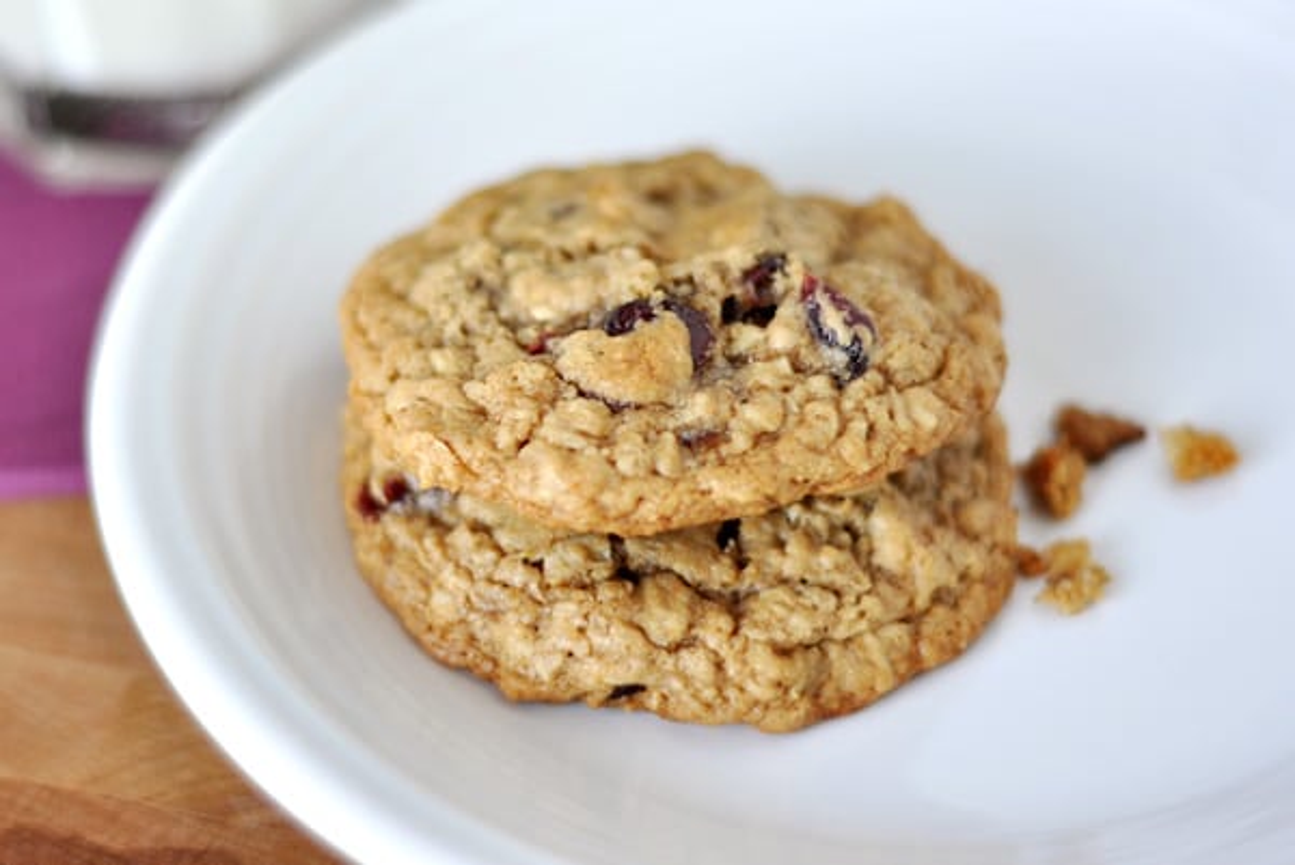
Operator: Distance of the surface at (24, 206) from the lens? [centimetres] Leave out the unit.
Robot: 38.1
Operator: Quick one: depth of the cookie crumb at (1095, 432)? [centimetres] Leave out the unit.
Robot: 31.2
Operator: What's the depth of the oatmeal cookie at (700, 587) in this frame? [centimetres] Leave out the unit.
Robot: 27.6
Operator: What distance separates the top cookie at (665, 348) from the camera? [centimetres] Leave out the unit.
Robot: 27.1
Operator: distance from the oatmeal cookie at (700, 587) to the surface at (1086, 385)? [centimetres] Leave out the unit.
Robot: 7.5
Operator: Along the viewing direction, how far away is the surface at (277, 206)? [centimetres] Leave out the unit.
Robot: 33.6
